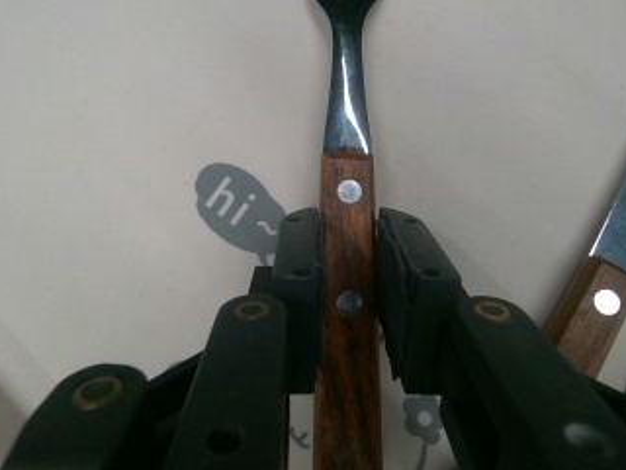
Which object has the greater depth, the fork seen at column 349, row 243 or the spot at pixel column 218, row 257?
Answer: The spot at pixel column 218, row 257
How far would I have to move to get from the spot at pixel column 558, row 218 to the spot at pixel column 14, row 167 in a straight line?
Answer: 6.1 in
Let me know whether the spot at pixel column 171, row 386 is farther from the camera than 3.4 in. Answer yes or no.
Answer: No
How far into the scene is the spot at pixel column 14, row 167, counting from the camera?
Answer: 4.9 in
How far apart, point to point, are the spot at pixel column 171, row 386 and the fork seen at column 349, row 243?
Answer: 1.8 in
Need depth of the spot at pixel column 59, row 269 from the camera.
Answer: 4.7 in
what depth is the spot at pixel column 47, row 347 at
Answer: 4.6 in
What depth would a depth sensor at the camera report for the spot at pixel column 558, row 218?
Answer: 4.4 in
